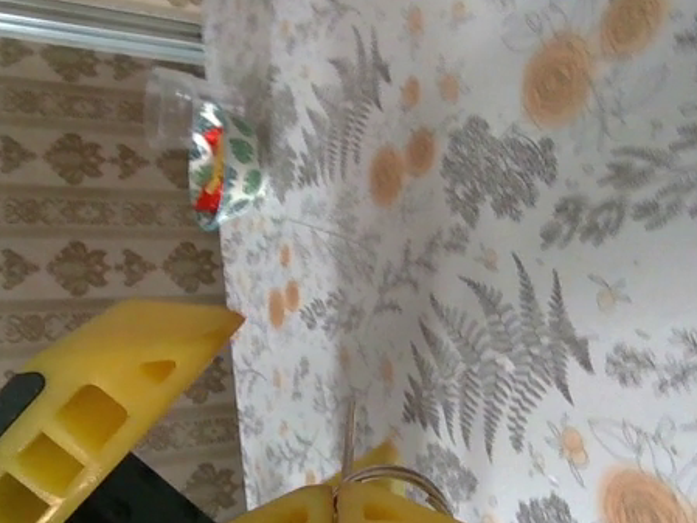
Camera distance of the surface at (x=42, y=480)? -> ~4.4 in.
Does the surface at (x=255, y=359) sit beyond the 13 in mark from the camera? -> Yes.
does the camera sit more than 66 in from the surface at (x=25, y=140) -> No.
Which is at less depth: the surface at (x=471, y=6) or the surface at (x=194, y=233)? -> The surface at (x=471, y=6).
